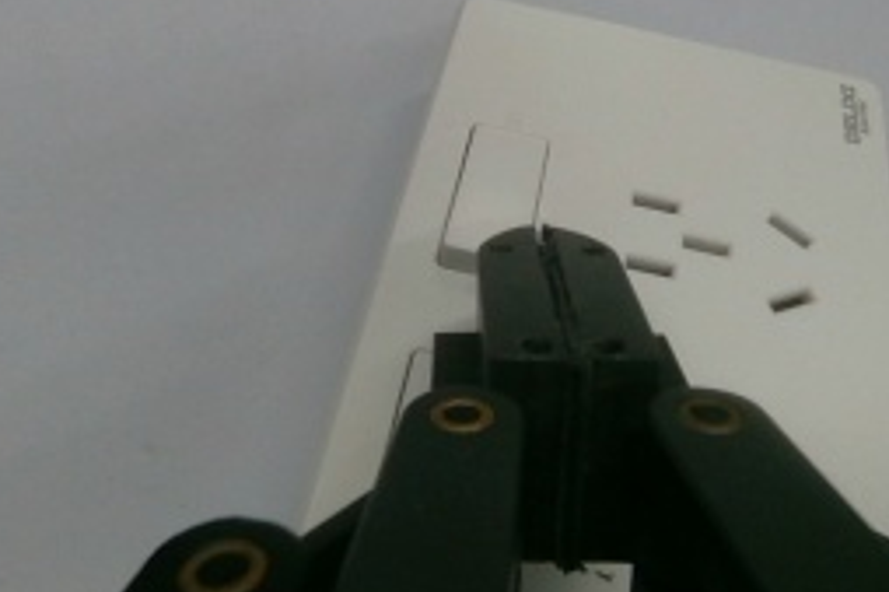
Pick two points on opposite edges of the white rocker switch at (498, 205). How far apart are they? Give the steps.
Real span ≈ 1.4 cm
Opposite edges: (452, 192), (536, 216)
Apparent span = sqrt((536 - 452)^2 + (216 - 192)^2) = 87 px
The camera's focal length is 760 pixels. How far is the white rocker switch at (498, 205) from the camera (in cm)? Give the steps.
Distance = focal length * real span / apparent span = 760 * 1.4 / 87 = 12.2 cm
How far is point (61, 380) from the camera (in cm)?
13.0
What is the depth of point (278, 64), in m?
0.171
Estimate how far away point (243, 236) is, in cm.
14.8
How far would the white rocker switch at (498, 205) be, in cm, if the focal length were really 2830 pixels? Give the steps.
Distance = focal length * real span / apparent span = 2830 * 1.4 / 87 = 45.5 cm
